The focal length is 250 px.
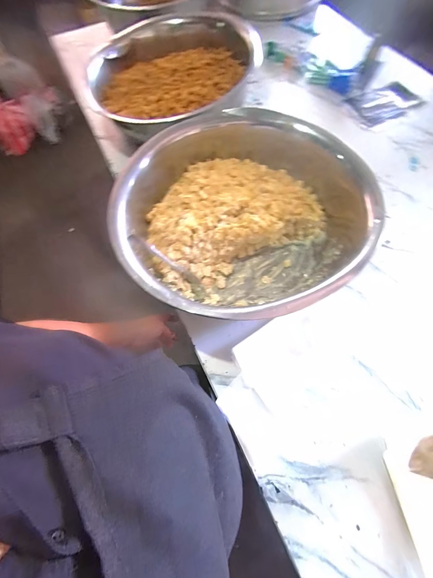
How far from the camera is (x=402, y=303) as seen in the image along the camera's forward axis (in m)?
0.612

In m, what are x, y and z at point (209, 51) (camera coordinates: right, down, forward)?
(-0.024, -0.827, 0.888)

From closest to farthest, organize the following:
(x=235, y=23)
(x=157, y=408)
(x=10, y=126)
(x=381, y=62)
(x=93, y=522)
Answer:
1. (x=93, y=522)
2. (x=157, y=408)
3. (x=235, y=23)
4. (x=381, y=62)
5. (x=10, y=126)

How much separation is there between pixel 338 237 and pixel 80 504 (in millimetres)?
649

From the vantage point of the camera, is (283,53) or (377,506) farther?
(283,53)

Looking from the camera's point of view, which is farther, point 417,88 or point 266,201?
point 417,88

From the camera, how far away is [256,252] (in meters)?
0.681

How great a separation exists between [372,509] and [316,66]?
1400 millimetres

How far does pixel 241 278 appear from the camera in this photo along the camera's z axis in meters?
0.647

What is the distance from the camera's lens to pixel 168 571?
148mm

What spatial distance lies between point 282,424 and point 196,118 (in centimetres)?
75.5

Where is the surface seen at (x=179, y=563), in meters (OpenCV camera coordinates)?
(-0.023, 0.168, 0.156)

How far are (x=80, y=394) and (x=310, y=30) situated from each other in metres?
1.805

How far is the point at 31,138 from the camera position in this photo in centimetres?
192.3

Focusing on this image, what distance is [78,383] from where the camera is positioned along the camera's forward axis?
189 millimetres

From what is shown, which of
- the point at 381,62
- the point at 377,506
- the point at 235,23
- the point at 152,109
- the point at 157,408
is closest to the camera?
the point at 157,408

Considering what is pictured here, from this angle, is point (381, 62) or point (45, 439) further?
point (381, 62)

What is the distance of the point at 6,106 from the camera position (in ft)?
6.170

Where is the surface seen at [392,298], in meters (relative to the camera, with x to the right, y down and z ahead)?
(0.421, 0.023, 0.610)

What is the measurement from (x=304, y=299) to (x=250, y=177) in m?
0.379

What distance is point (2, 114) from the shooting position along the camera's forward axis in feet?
6.135

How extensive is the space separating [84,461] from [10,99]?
8.718 ft

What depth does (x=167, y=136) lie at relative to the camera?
0.648 m
